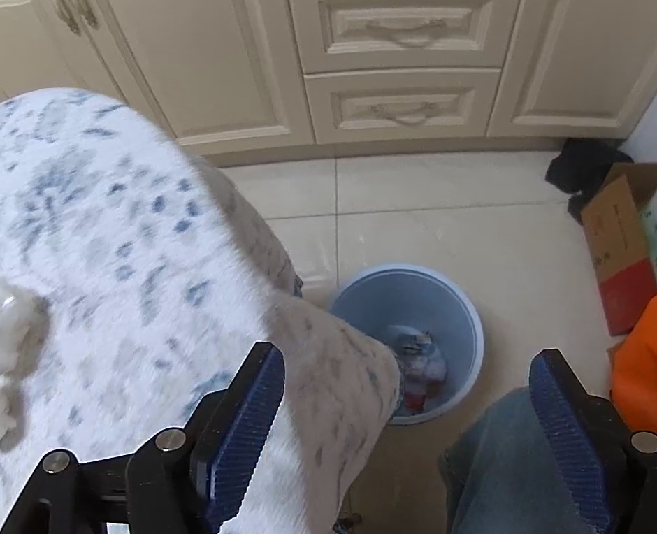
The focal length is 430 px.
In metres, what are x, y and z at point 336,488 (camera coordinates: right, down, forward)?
(0.000, 0.104, 0.185)

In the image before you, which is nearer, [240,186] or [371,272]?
[371,272]

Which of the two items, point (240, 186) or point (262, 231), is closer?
point (262, 231)

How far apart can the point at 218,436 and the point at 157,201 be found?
0.524 ft

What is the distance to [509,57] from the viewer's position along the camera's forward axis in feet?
2.34

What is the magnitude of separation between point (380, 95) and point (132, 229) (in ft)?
2.42

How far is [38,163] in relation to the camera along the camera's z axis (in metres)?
0.24

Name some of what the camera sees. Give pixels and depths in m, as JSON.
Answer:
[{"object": "light blue bin", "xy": [407, 344], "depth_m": 0.837}, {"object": "flowered tablecloth", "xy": [124, 256], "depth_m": 0.201}]

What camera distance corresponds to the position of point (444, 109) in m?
0.86

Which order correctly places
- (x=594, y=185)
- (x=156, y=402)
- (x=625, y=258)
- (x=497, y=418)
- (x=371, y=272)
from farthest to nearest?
(x=594, y=185) → (x=625, y=258) → (x=371, y=272) → (x=497, y=418) → (x=156, y=402)

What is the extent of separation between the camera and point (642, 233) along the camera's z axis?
2.173ft

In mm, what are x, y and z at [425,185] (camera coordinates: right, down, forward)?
(230, -195, 1007)

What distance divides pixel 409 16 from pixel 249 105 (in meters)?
0.39

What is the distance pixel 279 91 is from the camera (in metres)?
0.83

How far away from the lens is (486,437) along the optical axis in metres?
0.39

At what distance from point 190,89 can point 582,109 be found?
2.864 feet

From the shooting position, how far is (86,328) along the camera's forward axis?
0.19m

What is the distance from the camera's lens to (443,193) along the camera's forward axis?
994mm
